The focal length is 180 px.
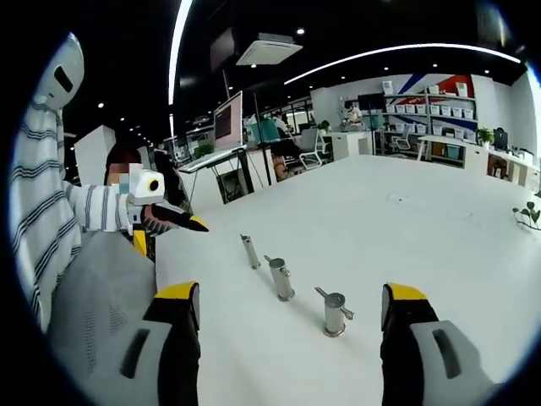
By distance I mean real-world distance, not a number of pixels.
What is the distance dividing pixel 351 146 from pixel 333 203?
312.4cm

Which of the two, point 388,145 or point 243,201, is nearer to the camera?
point 243,201

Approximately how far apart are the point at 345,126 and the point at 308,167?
8.147ft

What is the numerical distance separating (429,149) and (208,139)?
6.20 m

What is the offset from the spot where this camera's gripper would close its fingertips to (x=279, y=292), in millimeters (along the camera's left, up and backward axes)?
(7, -51, -95)

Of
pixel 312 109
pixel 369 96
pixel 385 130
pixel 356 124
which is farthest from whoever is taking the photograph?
pixel 312 109

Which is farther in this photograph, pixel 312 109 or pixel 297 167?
pixel 312 109

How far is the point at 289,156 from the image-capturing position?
7.910 feet

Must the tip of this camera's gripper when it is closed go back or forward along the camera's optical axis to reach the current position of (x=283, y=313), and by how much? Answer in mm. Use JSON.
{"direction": "forward", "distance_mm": 78}

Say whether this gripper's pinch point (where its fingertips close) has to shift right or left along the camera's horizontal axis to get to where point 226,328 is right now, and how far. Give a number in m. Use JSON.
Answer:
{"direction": "left", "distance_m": 0.076}

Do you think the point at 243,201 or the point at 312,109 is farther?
the point at 312,109

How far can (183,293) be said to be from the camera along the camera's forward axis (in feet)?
0.28

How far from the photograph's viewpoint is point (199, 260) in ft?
1.12

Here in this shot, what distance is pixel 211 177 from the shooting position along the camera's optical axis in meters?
1.93

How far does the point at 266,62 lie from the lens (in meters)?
2.64

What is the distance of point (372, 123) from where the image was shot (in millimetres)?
3378

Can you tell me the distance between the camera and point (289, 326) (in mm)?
184

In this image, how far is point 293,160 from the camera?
95.52 inches

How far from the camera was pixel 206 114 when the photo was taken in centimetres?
468.6

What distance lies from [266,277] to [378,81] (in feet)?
19.02

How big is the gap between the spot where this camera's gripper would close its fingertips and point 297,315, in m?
0.10

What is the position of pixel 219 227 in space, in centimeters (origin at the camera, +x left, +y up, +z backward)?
(16.8, -5.6, -46.4)

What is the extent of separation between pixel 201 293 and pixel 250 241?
12.6 cm

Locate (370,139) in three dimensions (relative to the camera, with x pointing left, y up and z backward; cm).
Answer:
(-193.2, 145.6, -335.5)

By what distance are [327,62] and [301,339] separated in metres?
5.03

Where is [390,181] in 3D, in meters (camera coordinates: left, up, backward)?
(-0.385, 0.091, -0.550)

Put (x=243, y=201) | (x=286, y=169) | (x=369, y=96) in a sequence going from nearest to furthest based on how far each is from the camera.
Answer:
(x=243, y=201) < (x=286, y=169) < (x=369, y=96)
